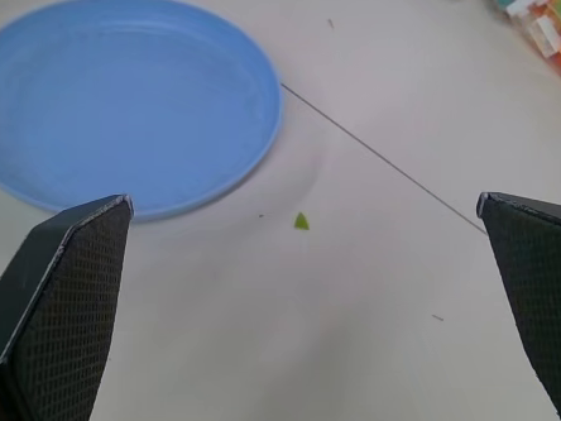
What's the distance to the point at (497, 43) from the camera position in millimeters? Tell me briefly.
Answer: It's about 459 mm away.
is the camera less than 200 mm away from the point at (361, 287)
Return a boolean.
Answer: false
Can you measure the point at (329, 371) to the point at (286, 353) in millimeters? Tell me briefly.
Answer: Best guess: 21 mm.
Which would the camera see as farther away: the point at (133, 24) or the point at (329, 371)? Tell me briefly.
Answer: the point at (133, 24)
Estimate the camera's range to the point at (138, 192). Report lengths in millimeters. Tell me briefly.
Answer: It's roughly 268 mm from the lens.
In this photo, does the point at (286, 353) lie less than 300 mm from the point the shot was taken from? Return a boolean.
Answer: true
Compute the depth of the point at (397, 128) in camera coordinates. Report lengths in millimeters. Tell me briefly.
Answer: About 356 mm.
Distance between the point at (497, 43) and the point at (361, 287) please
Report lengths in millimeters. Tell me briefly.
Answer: It's about 306 mm.
